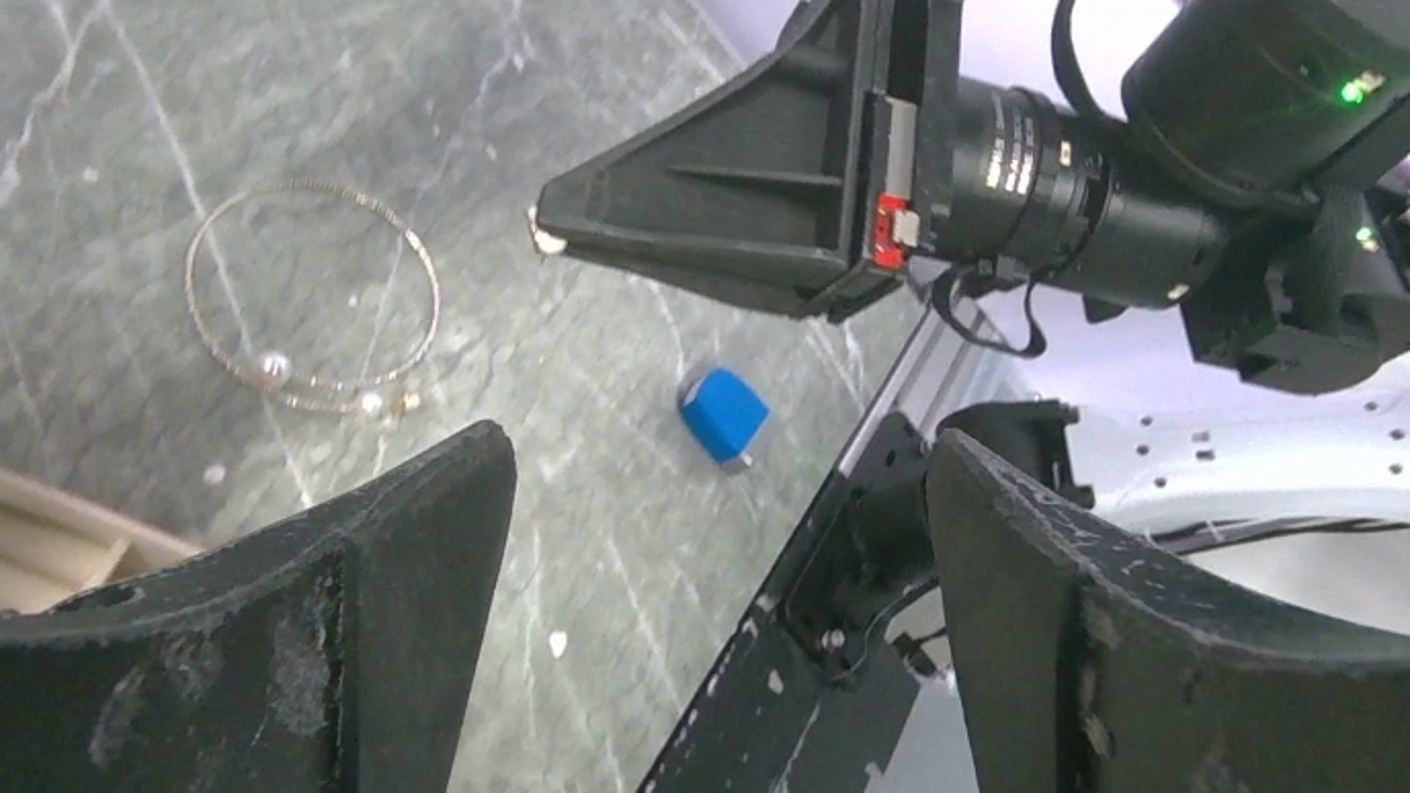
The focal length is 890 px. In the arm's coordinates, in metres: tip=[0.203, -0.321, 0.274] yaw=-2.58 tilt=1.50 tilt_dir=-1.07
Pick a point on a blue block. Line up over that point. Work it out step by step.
Blue block: at (722, 408)
Going straight down, the gripper lands at: (262, 697)
Offset right in the picture ~ 0.185 m
Offset up in the picture ~ 0.180 m
Picture right, in the arm's axes = (cos(yaw), sin(yaw)) = (cos(-2.58), sin(-2.58)) = (-0.846, -0.533)
Picture up, in the arm's axes = (-sin(yaw), cos(yaw)) = (0.533, -0.846)
Move = offset right * picture right + offset up * picture up = 0.185 * (-0.846, -0.533) + 0.180 * (0.533, -0.846) = (-0.061, -0.251) m
Goal = tip + move = (0.203, -0.321) + (-0.061, -0.251) = (0.142, -0.572) m
Distance to move = sqrt((-0.061)**2 + (-0.251)**2) = 0.258 m
Lined up before the move (within 0.02 m)? 0.258 >= 0.02, so no
